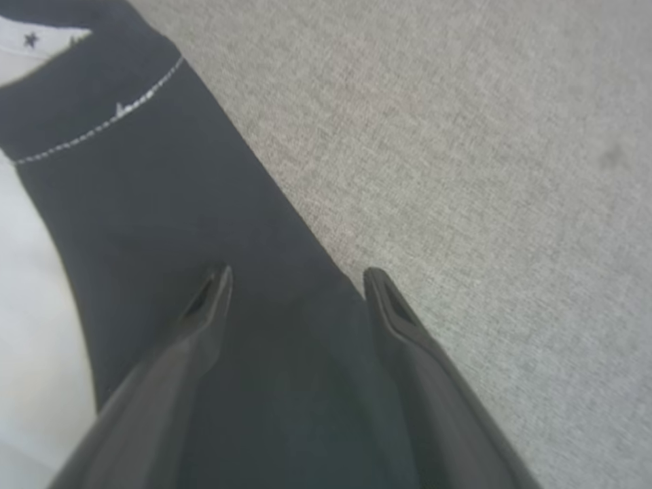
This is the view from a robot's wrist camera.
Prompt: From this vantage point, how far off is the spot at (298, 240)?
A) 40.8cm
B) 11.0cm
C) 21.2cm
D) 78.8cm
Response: B) 11.0cm

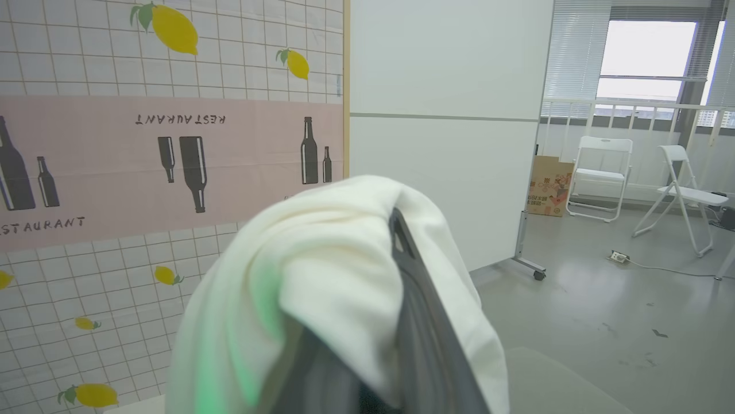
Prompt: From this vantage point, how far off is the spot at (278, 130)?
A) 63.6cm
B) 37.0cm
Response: A) 63.6cm

